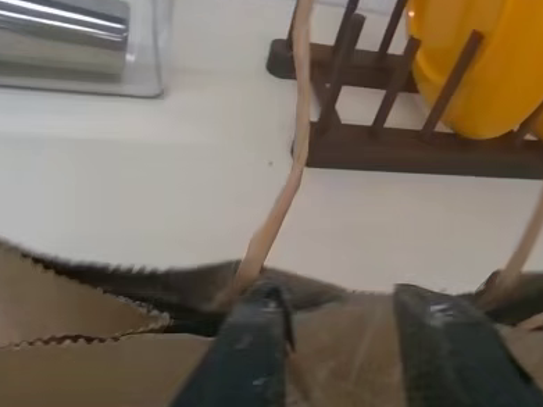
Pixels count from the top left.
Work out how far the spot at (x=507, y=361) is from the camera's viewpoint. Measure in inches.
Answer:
2.7 in
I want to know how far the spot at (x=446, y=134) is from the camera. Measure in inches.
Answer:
15.2 in
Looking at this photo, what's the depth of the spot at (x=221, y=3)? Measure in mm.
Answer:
495 mm
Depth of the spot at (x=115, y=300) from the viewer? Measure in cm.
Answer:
10.3 cm
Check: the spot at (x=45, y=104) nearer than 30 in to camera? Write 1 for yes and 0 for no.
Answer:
1
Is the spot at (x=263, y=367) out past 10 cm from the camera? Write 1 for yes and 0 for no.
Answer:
0
